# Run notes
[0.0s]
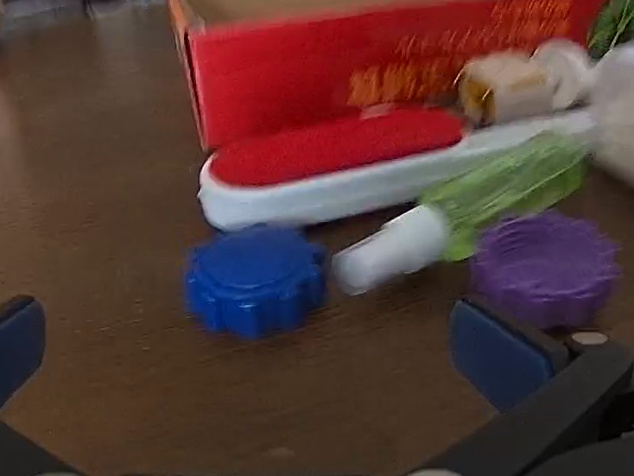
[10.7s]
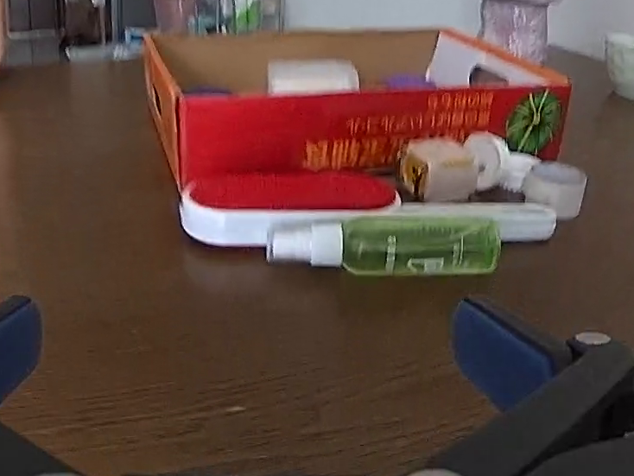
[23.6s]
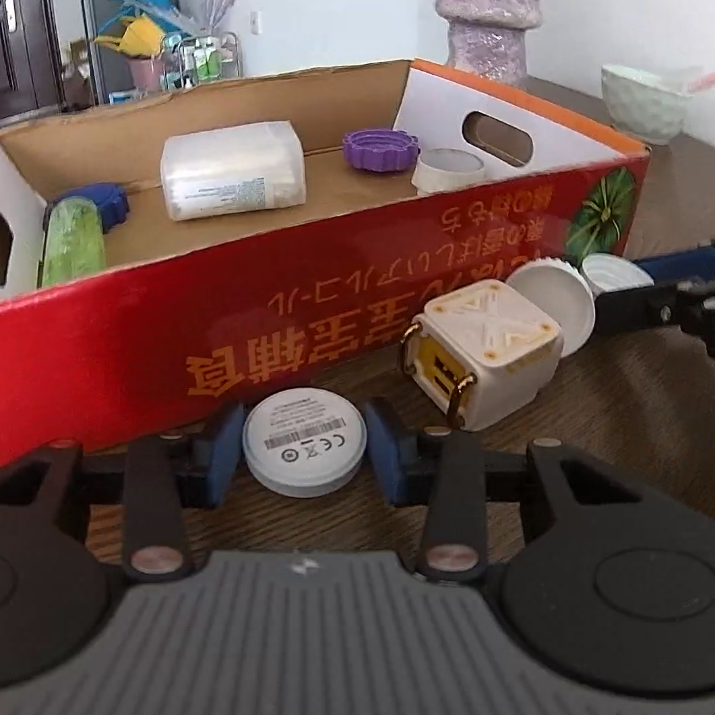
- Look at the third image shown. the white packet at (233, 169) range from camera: 0.284 metres.
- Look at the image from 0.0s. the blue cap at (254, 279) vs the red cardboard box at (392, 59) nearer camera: The blue cap.
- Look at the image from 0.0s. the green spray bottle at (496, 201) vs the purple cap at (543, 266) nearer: The purple cap.
